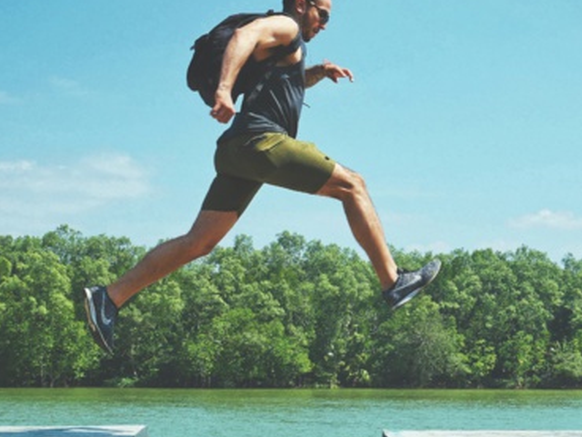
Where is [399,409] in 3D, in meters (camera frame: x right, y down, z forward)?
(6.15, 10.82, 54.03)

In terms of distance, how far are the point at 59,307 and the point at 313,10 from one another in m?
77.0

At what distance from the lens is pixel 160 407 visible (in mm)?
52025

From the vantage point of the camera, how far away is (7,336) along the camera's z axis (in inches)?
3077

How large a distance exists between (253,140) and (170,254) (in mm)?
777

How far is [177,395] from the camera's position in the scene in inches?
2683

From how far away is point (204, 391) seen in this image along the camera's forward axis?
245ft

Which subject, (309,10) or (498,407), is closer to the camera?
(309,10)

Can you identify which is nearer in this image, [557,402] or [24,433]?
[24,433]

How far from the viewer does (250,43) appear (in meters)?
4.63

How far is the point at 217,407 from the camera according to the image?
5297 cm

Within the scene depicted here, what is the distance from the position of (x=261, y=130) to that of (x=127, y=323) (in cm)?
7570

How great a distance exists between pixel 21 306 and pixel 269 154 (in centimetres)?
7773

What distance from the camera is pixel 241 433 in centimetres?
3733

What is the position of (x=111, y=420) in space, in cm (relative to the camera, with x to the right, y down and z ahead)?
(-751, 843, 3956)

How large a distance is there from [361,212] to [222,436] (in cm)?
3193

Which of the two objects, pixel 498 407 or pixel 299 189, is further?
pixel 498 407

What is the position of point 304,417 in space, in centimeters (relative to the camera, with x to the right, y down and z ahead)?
(65, 970, 4642)

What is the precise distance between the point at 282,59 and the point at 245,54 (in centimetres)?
31

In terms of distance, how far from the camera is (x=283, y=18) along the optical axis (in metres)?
4.84

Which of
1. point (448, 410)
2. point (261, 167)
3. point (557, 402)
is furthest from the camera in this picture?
point (557, 402)

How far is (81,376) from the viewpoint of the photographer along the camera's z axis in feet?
260

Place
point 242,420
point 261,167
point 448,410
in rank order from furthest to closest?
point 448,410 → point 242,420 → point 261,167
